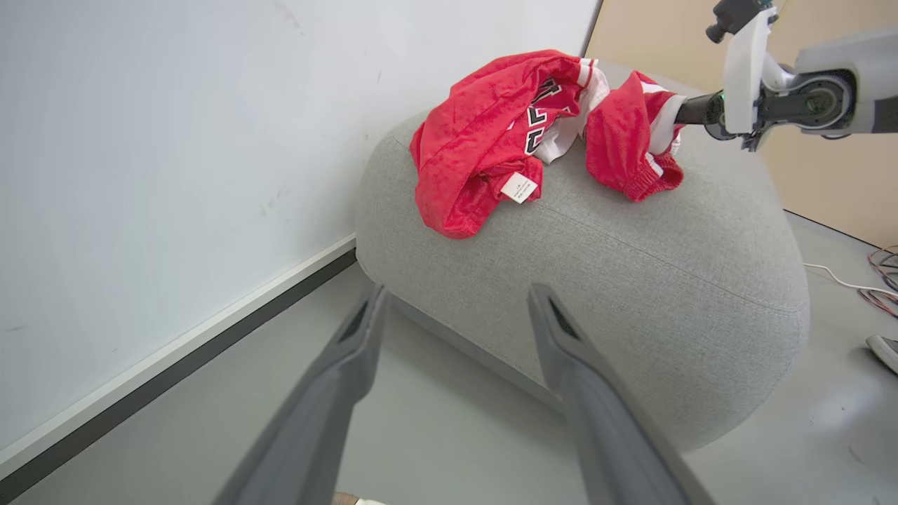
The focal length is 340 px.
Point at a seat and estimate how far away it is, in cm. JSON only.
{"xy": [631, 238], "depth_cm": 34.6}
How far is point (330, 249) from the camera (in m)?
0.646
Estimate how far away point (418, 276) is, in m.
0.477
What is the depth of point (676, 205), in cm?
36.5
